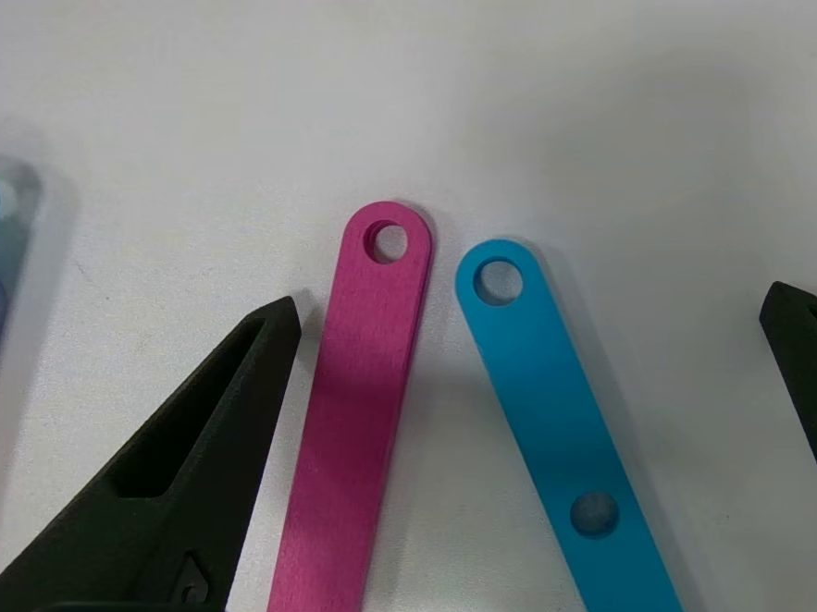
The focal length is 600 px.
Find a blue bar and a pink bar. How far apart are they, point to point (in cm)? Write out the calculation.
Blue bar: pixel (566, 443), depth ≈ 12.1 cm
Pink bar: pixel (353, 434), depth ≈ 12.3 cm
Offset across the image ≈ 4.3 cm
Depth offset = 12.3 - 12.1 = 0.2 cm
Total distance = √(offset across the image² + depth offset²) = √(4.3² + 0.2²) = 4.3 cm
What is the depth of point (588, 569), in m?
0.119
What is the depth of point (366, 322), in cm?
12.3
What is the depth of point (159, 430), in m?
0.089
